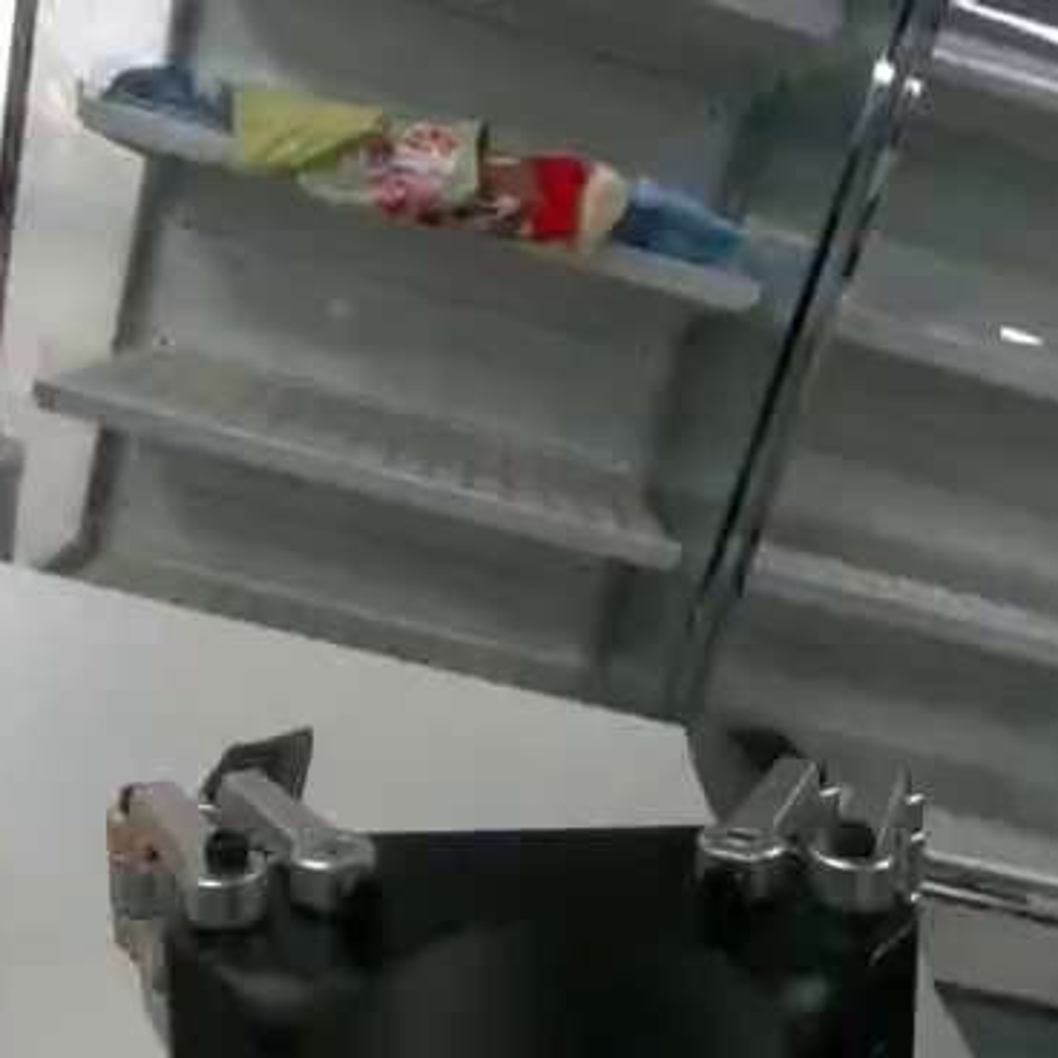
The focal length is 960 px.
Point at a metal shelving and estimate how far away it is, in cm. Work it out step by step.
Pixel: (248, 418)
Edges: (71, 371), (658, 524)
Apparent size = √((658 − 71)² + (524 − 371)²) = 607 px
Actual size ≈ 87.9 cm
Distance from the camera = focal length × actual size / apparent size = 960 × 87.9 / 607 = 139.0 cm
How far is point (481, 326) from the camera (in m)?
1.58
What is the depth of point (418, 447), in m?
1.43
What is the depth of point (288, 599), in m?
1.68
